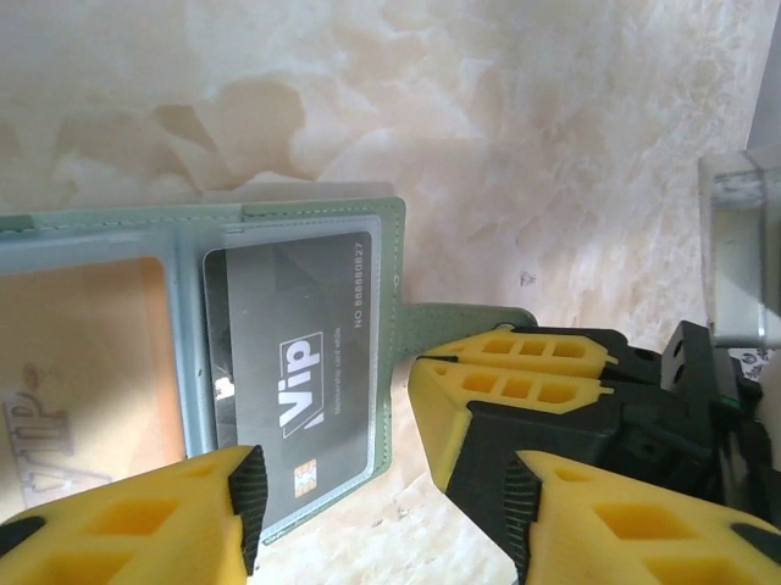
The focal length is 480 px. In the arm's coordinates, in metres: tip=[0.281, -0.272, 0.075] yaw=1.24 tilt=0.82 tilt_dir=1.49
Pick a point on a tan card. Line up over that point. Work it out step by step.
Tan card: at (86, 354)
Where the gripper would land: (246, 386)
Gap right in the image ≈ -0.035 m
Gap up in the image ≈ 0.018 m
Image right, in the arm's axes = (cos(yaw), sin(yaw)) = (cos(1.24), sin(1.24)) = (0.325, 0.946)
Image up, in the arm's axes = (-sin(yaw), cos(yaw)) = (-0.946, 0.325)
Move = gap right × image right + gap up × image up = -0.035 × (0.325, 0.946) + 0.018 × (-0.946, 0.325) = (-0.028, -0.027) m
Target = tip + move = (0.281, -0.272) + (-0.028, -0.027) = (0.253, -0.299) m
Length of the move = √((-0.028)² + (-0.027)²) = 0.039 m
Lined up before the move (within 0.02 m)? 0.039 ≥ 0.02, so no
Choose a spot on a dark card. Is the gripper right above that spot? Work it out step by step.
Dark card: at (299, 367)
Where the gripper would land: (246, 386)
Gap right in the image ≈ 0.018 m
Gap up in the image ≈ 0.000 m
Image right, in the arm's axes = (cos(yaw), sin(yaw)) = (cos(1.24), sin(1.24)) = (0.325, 0.946)
Image up, in the arm's axes = (-sin(yaw), cos(yaw)) = (-0.946, 0.325)
Move = gap right × image right + gap up × image up = 0.018 × (0.325, 0.946) + 0.000 × (-0.946, 0.325) = (0.006, 0.017) m
Target = tip + move = (0.281, -0.272) + (0.006, 0.017) = (0.287, -0.255) m
Length of the move = √(0.006² + 0.017²) = 0.018 m
Lined up (within 0.02 m)? 0.018 < 0.02, so yes
